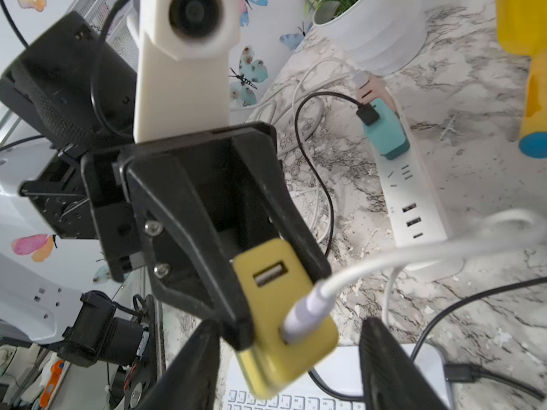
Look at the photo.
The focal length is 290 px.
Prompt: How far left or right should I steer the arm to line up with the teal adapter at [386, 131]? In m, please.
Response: right 0.098

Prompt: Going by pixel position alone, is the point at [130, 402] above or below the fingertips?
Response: below

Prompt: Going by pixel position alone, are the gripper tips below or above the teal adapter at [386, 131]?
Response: below

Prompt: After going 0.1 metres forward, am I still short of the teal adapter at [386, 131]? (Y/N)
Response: Y

